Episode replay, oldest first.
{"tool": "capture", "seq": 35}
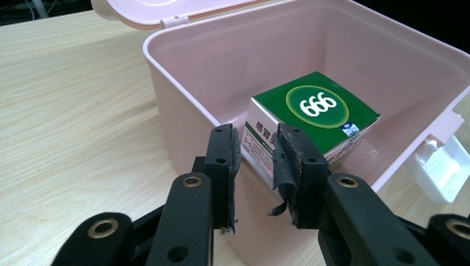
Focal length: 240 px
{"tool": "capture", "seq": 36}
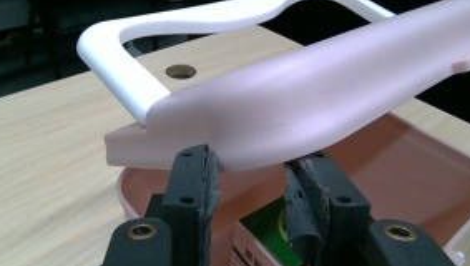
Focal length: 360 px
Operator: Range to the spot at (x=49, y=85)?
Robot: Close to 52cm.
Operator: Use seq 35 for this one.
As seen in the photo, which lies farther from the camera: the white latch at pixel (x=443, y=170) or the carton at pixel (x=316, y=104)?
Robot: the carton
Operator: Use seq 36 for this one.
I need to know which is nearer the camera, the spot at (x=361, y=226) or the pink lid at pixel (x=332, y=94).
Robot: Going with the spot at (x=361, y=226).
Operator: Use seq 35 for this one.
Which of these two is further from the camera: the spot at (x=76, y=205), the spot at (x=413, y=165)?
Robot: The spot at (x=76, y=205) is more distant.
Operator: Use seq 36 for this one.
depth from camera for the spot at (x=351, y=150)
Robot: 33cm from the camera.
